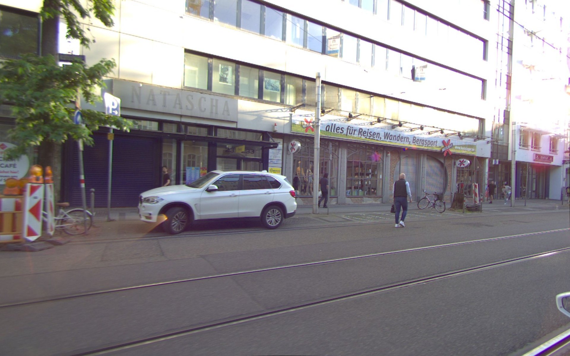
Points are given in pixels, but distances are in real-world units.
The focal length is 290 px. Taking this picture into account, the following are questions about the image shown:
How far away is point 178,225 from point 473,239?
780 centimetres

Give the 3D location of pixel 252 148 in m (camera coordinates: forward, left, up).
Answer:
(15.49, 1.86, 1.63)

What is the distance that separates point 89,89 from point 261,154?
856 centimetres

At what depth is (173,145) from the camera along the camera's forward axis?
12.9m

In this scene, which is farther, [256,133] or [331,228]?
[256,133]

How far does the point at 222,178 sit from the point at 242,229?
2.18 metres

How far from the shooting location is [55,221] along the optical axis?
6.97m

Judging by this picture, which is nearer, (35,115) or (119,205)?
(35,115)

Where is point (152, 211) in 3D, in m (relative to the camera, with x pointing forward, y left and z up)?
(7.55, 3.48, -0.77)

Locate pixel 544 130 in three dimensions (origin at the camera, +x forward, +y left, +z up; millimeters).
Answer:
(28646, -25203, 4724)

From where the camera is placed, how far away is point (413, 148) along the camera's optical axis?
20817 millimetres

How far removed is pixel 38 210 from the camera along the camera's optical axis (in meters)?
6.01

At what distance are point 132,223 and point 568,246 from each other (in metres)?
11.1

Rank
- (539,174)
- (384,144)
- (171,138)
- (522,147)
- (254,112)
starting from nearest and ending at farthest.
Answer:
(171,138), (254,112), (384,144), (522,147), (539,174)

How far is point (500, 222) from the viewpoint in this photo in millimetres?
10728

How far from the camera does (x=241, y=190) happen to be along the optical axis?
8679mm

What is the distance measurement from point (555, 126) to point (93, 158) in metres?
41.7

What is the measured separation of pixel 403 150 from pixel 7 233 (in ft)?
65.8

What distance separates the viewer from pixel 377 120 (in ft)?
54.7

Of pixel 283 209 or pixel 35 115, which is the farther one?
pixel 283 209

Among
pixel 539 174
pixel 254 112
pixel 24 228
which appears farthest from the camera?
pixel 539 174

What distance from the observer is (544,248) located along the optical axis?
682 centimetres

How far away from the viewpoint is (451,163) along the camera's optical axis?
75.4ft
